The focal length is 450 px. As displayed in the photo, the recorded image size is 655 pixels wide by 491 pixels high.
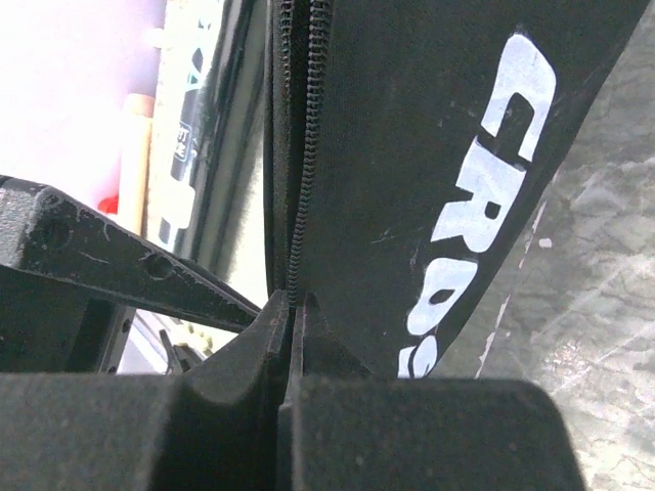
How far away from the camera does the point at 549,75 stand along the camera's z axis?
6.97 inches

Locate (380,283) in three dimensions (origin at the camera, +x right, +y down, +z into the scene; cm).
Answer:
(1.9, 1.4, 16.2)

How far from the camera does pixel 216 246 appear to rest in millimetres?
467

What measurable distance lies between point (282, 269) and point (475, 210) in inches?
3.67

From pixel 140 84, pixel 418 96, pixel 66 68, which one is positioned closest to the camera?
pixel 418 96

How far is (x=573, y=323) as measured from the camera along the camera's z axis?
25.4cm

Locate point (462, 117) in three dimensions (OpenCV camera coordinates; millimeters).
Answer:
(45, -43, 150)

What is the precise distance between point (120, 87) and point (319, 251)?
574 millimetres

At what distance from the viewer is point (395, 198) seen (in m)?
0.146

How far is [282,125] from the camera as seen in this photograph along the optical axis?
4.31 inches

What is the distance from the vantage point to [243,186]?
0.453 meters

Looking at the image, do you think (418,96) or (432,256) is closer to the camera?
(418,96)

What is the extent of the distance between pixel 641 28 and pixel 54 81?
58.9cm

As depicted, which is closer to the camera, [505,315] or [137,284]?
[137,284]

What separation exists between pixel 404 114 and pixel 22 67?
56.0cm

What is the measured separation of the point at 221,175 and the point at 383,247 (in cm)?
31.7

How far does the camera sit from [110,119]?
59.1 cm

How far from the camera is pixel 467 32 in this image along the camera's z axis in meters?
0.135

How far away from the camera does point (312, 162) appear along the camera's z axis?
0.114 metres

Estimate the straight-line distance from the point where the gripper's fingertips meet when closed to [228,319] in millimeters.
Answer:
24

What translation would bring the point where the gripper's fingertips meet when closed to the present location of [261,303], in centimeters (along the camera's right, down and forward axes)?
(-5.6, 4.0, 29.8)

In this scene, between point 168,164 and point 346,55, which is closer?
point 346,55

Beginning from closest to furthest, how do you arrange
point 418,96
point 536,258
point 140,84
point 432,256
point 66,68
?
point 418,96
point 432,256
point 536,258
point 66,68
point 140,84

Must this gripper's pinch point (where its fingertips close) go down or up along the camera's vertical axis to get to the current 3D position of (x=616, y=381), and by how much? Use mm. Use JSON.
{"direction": "down", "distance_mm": 55}

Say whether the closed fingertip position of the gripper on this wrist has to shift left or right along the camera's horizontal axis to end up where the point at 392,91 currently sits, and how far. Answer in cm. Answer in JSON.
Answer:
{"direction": "right", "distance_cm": 2.9}

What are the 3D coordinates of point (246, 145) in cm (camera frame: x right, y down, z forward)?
(-8.1, -9.9, 43.8)

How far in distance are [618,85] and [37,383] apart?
11.03 inches
